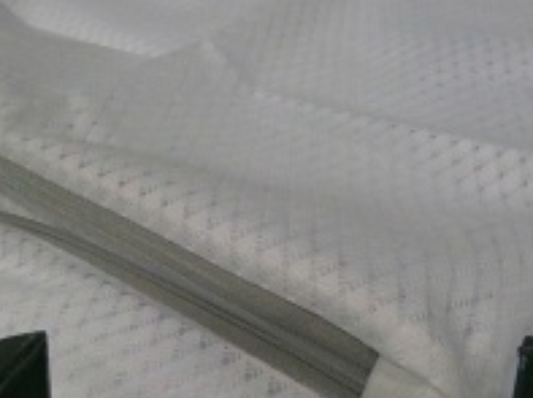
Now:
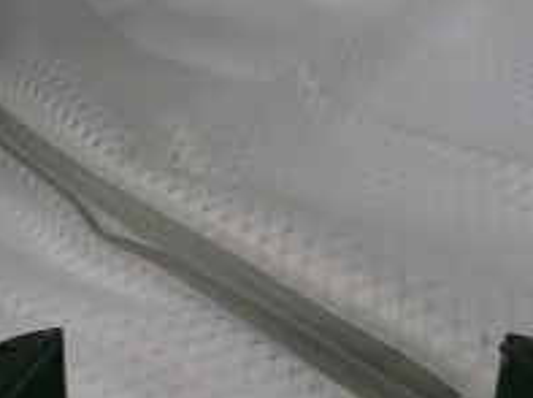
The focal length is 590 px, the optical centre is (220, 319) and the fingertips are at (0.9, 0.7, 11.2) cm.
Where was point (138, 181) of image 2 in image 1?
[26, 149]
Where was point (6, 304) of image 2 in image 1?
out of view
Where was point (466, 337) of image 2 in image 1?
[382, 290]
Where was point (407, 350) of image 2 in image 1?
[320, 309]
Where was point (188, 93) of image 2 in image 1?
[80, 64]
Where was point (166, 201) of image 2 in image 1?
[57, 168]
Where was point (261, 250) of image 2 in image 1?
[162, 215]
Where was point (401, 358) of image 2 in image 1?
[316, 319]
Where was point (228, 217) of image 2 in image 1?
[125, 182]
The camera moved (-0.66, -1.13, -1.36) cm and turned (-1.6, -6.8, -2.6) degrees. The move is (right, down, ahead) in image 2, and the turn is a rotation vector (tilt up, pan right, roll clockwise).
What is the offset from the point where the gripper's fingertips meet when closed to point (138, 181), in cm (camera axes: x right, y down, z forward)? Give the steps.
Match in image 1: (26, 149)
Lens distortion: small
Without the rotation = (26, 149) rotated by (1.6, 6.8, 2.6) degrees = (108, 130)
Shift in y = 130 - 181 = -51 px
Pixels from centre = 130 - 319 = -189 px
Depth = (focal length · move down - pixels from centre · move ahead) / shift = (590 · (-1.13) - (-189) · (-1.36)) / (-51) = (-666.7 - 257.04) / (-51) = -923.74 / (-51) = 18.1 cm
Right of the camera = (x - centre x) · depth / focal length = (138 - 220) · 18.1 / 590 = -2.5 cm
Down from the camera = (y - centre y) · depth / focal length = (181 - 319) · 18.1 / 590 = -4.2 cm
Offset = (right, down, depth) - fingertips = (-2.5, -4.2, 18.1) - (0.9, 0.7, 11.2) = (-3.4, -4.9, 6.9) cm
Between the fingers? no
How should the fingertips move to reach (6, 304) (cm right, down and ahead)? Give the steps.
Match in image 1: out of view, so can't triangulate
Depth ≈ 18.1 cm
Right of the camera = (x - centre x) · depth / focal length = (6 - 220) · 18.1 / 590 = -6.6 cm
Down from the camera = (y - centre y) · depth / focal length = (304 - 319) · 18.1 / 590 = -0.5 cm
Offset = (right, down, depth) - fingertips = (-6.6, -0.5, 18.1) - (0.9, 0.7, 11.2) = (-7.5, -1.2, 6.9) cm
Between the fingers? no
